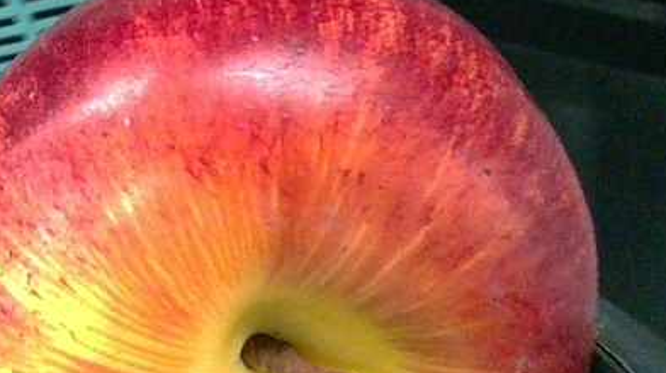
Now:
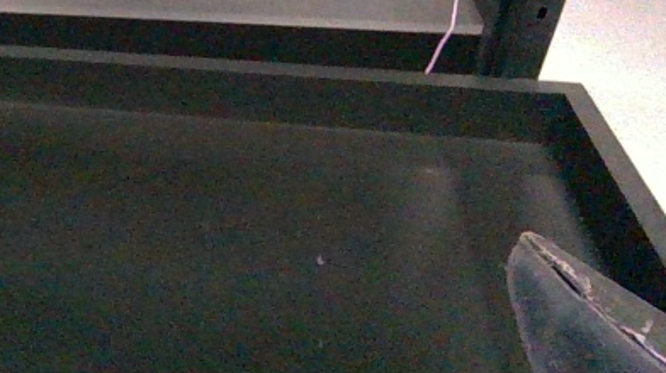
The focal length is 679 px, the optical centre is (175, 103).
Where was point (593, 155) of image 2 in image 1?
out of view
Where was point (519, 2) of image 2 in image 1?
out of view
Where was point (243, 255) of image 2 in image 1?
hidden
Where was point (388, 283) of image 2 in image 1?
hidden
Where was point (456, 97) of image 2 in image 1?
[628, 30]
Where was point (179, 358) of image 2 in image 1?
hidden
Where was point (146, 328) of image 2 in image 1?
hidden
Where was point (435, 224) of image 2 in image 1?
hidden
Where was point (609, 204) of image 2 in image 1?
out of view
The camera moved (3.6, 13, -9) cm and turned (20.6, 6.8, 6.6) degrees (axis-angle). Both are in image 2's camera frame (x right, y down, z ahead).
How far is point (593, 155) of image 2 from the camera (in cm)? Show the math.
Match in image 1: out of view, so can't triangulate
Depth ≈ 66.7 cm
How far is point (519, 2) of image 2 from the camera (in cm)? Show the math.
Match in image 1: out of view, so can't triangulate
Depth ≈ 75.4 cm
